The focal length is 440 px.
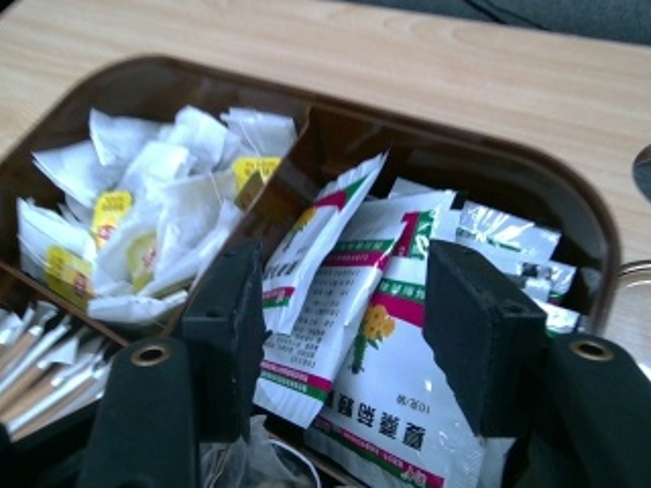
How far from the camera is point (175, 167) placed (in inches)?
7.72

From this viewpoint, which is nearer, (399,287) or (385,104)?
(399,287)

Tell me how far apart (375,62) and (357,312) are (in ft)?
0.636

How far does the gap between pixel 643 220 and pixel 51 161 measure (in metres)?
0.284

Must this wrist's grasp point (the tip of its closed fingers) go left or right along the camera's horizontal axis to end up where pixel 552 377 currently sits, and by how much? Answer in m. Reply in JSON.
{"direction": "right", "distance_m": 0.029}

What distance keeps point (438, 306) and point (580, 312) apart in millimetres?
76

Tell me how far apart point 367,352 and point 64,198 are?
17.8 cm

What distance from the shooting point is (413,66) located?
0.280 m

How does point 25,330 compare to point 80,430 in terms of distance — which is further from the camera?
point 25,330

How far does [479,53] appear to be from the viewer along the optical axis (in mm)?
276

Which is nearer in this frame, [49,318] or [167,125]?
[49,318]

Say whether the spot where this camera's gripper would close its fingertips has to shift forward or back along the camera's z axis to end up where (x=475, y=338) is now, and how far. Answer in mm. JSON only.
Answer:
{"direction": "back", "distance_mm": 35}

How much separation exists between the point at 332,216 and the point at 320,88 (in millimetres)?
129

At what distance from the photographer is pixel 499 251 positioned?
169 mm

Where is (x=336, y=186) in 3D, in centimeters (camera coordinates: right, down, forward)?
(0.5, -2.7, 21.0)

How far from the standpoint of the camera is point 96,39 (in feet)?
1.161

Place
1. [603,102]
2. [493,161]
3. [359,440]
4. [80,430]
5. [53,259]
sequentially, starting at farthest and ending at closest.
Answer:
[603,102] > [53,259] > [493,161] > [359,440] > [80,430]

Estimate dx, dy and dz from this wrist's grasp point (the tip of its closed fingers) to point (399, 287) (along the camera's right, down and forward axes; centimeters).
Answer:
(2.2, 0.9, 4.8)

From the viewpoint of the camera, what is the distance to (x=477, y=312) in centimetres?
7.6

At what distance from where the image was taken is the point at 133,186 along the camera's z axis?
0.201m

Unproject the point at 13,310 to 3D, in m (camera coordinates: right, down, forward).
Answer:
(-0.152, 0.032, 0.207)

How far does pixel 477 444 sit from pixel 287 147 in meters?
0.147

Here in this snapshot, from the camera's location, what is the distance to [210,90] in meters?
0.220

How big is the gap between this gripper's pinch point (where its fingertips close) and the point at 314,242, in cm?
7.3

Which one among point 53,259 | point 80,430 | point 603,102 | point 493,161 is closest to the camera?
point 80,430

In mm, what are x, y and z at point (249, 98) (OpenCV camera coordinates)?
(-37, -70, 211)

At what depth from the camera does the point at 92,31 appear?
14.24 inches
